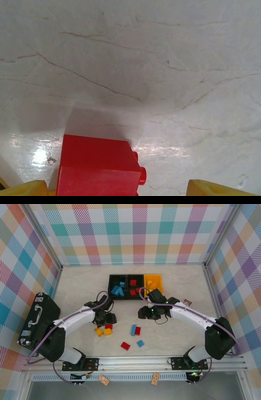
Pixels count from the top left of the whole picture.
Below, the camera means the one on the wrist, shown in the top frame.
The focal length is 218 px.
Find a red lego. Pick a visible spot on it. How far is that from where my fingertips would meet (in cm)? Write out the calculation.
Where the fingertips would meet: pixel (117, 191), depth ≈ 9.3 cm
Red lego: pixel (99, 181), depth ≈ 10.0 cm
Forward = object depth - fingertip depth = 10.0 - 9.3 = 0.7 cm
Right of the fingertips ≈ -0.8 cm
Down from the fingertips ≈ -0.2 cm
Distance = √(forward² + right² + down²) = √(0.7² + (-0.8)² + (-0.2)²) = 1.1 cm
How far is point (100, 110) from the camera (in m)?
0.123
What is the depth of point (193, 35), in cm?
11.7
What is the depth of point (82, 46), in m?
0.110
